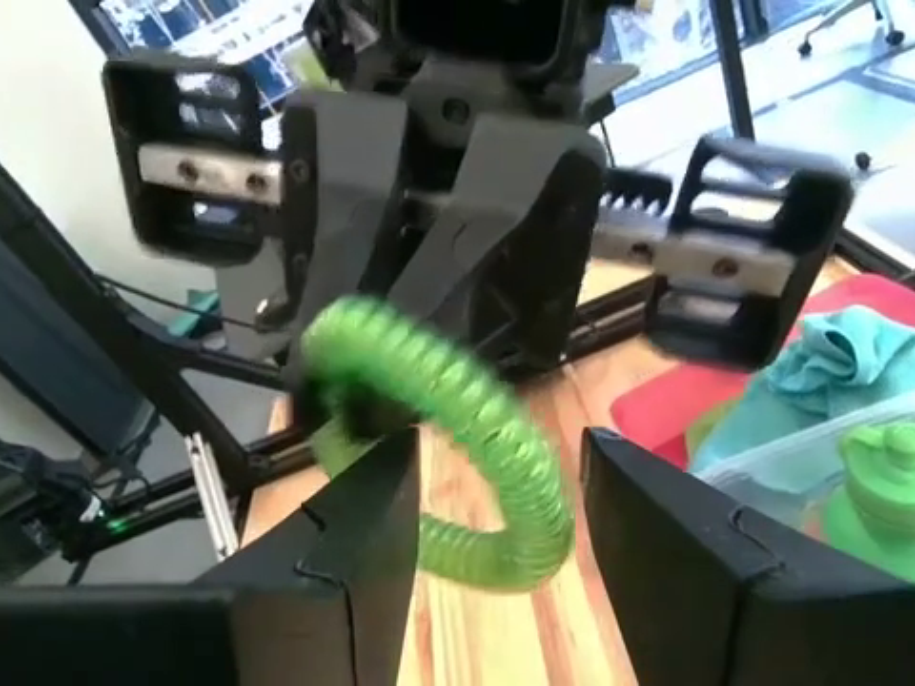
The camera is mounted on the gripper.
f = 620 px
- side shift to align with the teal cloth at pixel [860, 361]: 9.9 inches to the right.
- camera-to-teal cloth distance: 15.5 inches.
